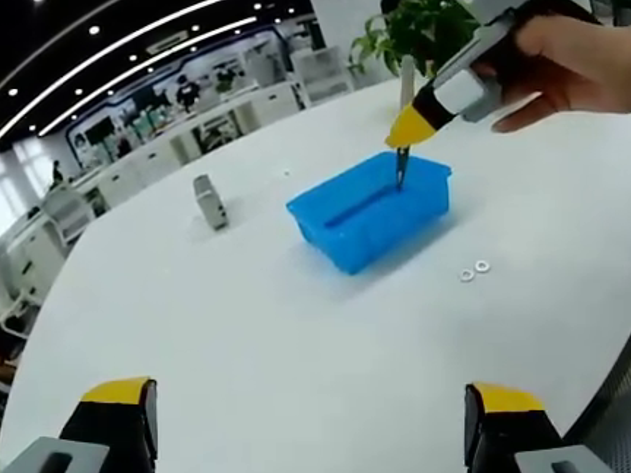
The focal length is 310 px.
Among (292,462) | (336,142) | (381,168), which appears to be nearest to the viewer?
(292,462)

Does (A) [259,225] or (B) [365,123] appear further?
(B) [365,123]

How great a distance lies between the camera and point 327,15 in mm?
2938

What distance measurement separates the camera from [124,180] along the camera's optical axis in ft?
7.535

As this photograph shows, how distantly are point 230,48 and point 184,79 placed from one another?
3.067ft

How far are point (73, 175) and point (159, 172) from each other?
3925 millimetres

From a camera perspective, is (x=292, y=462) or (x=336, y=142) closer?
(x=292, y=462)

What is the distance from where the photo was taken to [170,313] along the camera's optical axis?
0.357 m

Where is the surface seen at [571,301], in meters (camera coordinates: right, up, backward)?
(0.217, -0.056, -0.190)

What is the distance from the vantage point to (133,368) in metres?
0.290

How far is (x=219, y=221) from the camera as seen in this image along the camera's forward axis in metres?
0.493

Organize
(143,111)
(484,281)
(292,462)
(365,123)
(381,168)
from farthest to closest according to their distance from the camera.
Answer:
(143,111) > (365,123) > (381,168) > (484,281) > (292,462)

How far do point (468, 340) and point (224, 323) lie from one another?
24.1 centimetres

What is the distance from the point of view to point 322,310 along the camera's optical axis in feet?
0.947

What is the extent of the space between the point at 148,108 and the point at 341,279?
17.952ft

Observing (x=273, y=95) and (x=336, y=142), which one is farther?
(x=273, y=95)

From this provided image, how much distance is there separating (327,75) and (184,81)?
10.257 feet

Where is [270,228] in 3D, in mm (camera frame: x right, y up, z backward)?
(-65, 12, -448)

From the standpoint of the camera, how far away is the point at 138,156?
2.286 metres

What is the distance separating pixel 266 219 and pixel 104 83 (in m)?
5.620

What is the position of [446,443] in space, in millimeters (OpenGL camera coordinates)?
(84, -134, -153)

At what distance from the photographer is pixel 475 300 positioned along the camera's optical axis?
237mm

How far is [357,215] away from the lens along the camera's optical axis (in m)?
0.395
